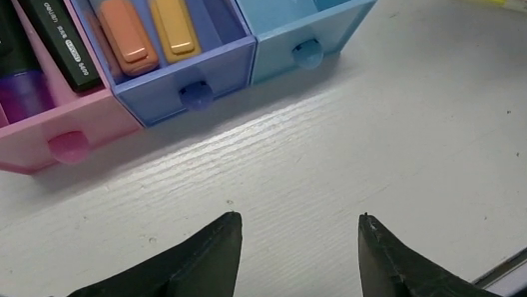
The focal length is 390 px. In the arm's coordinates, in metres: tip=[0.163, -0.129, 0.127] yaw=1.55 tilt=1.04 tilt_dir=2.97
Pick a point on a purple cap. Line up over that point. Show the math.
Purple cap: at (25, 97)
Going straight down, the gripper lands at: (262, 227)
Error right in the image ≈ -0.142 m
Error up in the image ≈ 0.074 m
Image right, in the arm's axes = (cos(yaw), sin(yaw)) = (cos(1.55), sin(1.55)) = (0.021, 1.000)
Image up, in the arm's axes = (-sin(yaw), cos(yaw)) = (-1.000, 0.021)
Move = error right × image right + error up × image up = -0.142 × (0.021, 1.000) + 0.074 × (-1.000, 0.021) = (-0.077, -0.140) m
New position = tip + move = (0.163, -0.129) + (-0.077, -0.140) = (0.086, -0.269) m
Length of the move = √((-0.077)² + (-0.140)²) = 0.160 m
Lined up already (within 0.02 m)? 0.160 ≥ 0.02, so no
